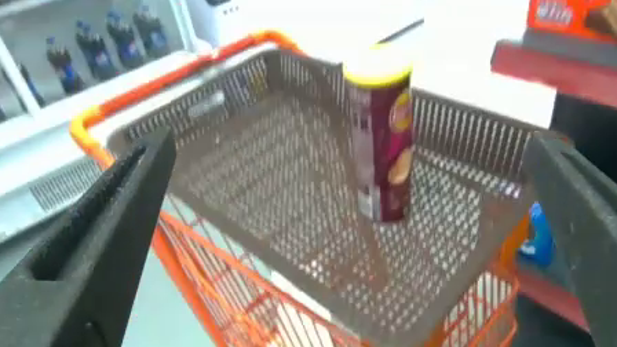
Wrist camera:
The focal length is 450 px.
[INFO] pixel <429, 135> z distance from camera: 25.1 in.
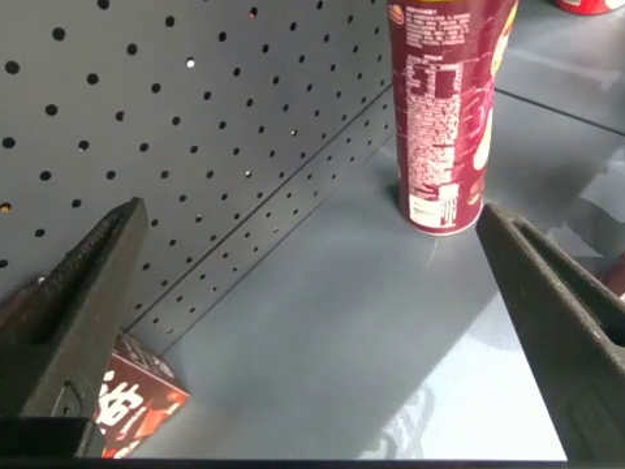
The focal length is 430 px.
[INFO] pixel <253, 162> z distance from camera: 12.4 in.
